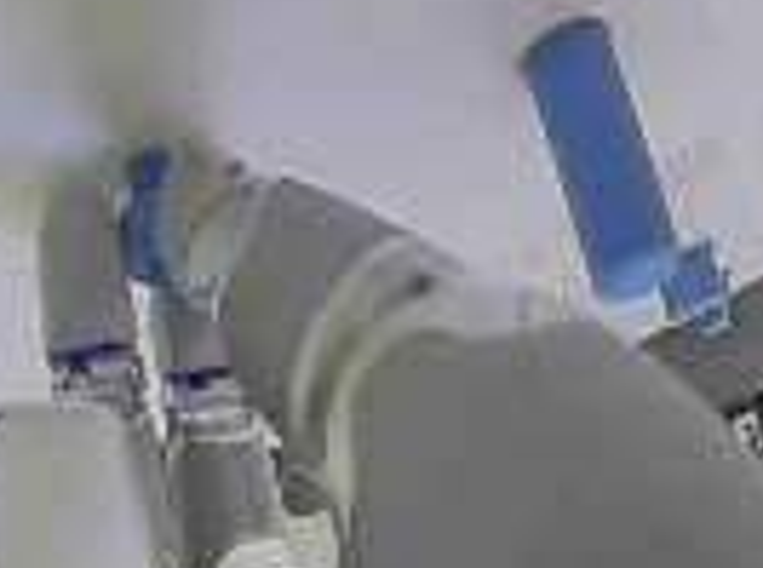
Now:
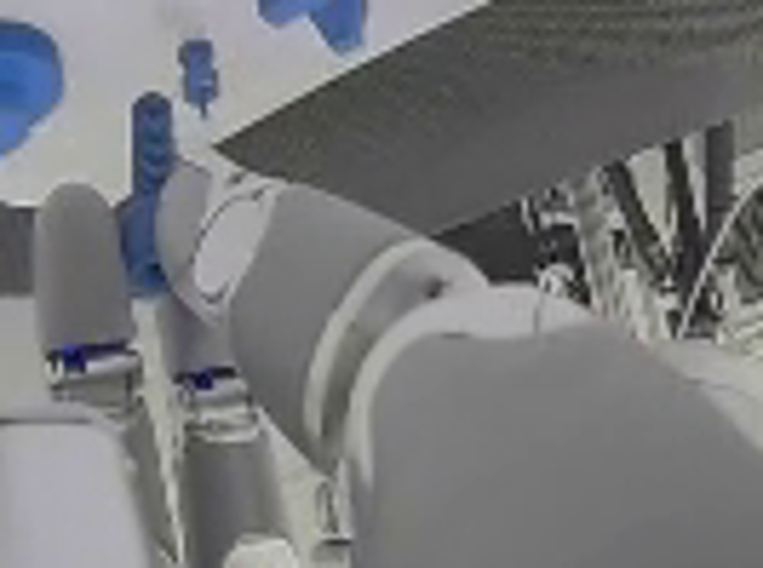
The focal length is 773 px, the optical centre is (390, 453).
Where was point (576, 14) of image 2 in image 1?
out of view
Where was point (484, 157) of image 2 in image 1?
[745, 361]
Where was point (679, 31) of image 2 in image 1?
out of view
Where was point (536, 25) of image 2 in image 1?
out of view
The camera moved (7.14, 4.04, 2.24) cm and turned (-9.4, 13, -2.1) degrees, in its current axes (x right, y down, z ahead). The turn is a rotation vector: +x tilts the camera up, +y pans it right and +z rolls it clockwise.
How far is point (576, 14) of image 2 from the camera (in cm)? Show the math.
In image 1: out of view, so can't triangulate
Depth by eye ≈ 34.7 cm
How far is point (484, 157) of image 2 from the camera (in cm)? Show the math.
In image 1: (745, 361)
Lens distortion: too large to triangulate
Depth by eye ≈ 53.7 cm
